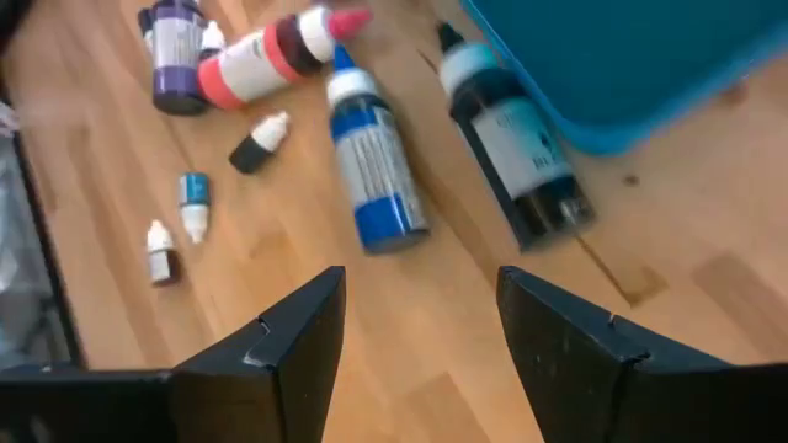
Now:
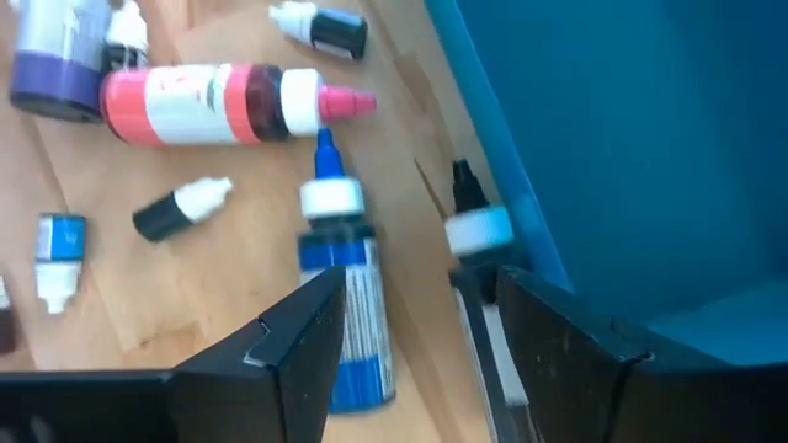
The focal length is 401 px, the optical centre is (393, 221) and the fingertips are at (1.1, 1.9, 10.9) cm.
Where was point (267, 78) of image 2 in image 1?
[289, 22]
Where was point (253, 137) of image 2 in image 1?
[293, 73]
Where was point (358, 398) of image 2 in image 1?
[387, 228]
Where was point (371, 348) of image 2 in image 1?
[392, 190]
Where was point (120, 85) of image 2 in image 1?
[205, 67]
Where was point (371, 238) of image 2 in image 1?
[383, 107]
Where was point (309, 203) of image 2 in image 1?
[331, 95]
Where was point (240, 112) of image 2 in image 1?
[277, 54]
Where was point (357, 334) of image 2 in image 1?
[379, 179]
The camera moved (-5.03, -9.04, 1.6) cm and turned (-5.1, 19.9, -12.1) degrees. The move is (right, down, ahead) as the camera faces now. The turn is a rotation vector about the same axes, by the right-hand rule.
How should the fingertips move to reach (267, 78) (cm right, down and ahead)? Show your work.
Same point in image 1: (289, 22)
Lens distortion: small
Corrected for the turn = (289, 22) rotated by (5.1, -19.9, 12.1) degrees = (170, -99)
Disparity in y = -99 - 78 = -177 px
Pixels from centre = -99 - 221 = -320 px
Depth = (focal length * move down - pixels from centre * move ahead) / disparity = (401 * (-9.04) - (-320) * 1.6) / (-177) = (-3625.04 - (-512)) / (-177) = -3113.04 / (-177) = 17.6 cm
Right of the camera = (x - centre x) * depth / focal length = (267 - 393) * 17.6 / 401 = -5.5 cm
Down from the camera = (y - centre y) * depth / focal length = (78 - 221) * 17.6 / 401 = -6.3 cm
Offset = (right, down, depth) - fingertips = (-5.5, -6.3, 17.6) - (1.1, 1.9, 10.9) = (-6.6, -8.2, 6.7) cm
If I closed now, would that point be between the fingertips? no
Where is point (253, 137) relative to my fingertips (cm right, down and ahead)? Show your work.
Same point in image 1: (293, 73)
Lens distortion: small
Corrected for the turn = (293, 73) rotated by (5.1, -19.9, 12.1) degrees = (164, -34)
Disparity in y = -34 - 137 = -171 px
Pixels from centre = -34 - 221 = -255 px
Depth = (focal length * move down - pixels from centre * move ahead) / disparity = (401 * (-9.04) - (-255) * 1.6) / (-171) = (-3625.04 - (-408)) / (-171) = -3217.04 / (-171) = 18.8 cm
Right of the camera = (x - centre x) * depth / focal length = (253 - 393) * 18.8 / 401 = -6.6 cm
Down from the camera = (y - centre y) * depth / focal length = (137 - 221) * 18.8 / 401 = -3.9 cm
Offset = (right, down, depth) - fingertips = (-6.6, -3.9, 18.8) - (1.1, 1.9, 10.9) = (-7.7, -5.8, 7.9) cm
If I closed now, would that point be between the fingertips? no
